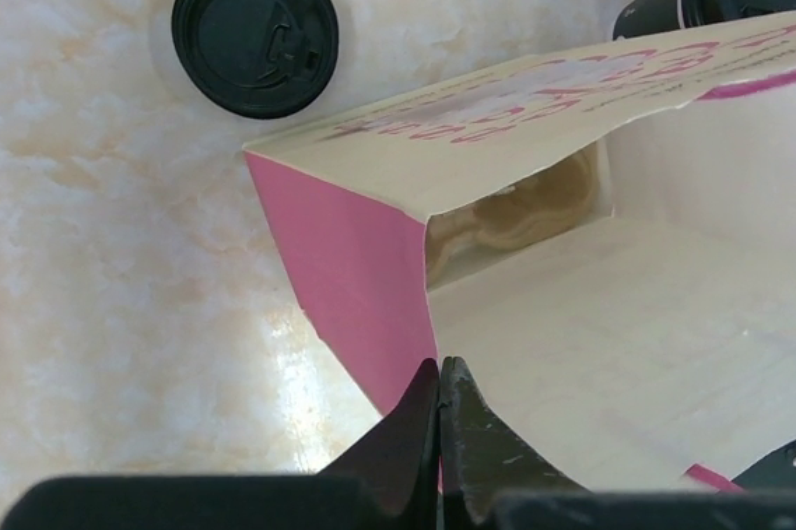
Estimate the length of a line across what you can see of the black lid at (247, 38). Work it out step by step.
Physical span ≈ 9.3 cm
Edge pixels: (174, 38), (337, 38)
Apparent span = 337 − 174 = 163 px
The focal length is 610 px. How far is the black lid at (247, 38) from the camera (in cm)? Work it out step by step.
Distance = focal length × physical span / apparent span = 610 × 9.3 / 163 = 34.8 cm
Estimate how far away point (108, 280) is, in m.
0.36
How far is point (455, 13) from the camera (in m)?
0.41
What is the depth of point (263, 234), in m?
0.39
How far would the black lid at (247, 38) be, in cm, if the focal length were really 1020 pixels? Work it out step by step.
Distance = focal length × physical span / apparent span = 1020 × 9.3 / 163 = 58.2 cm
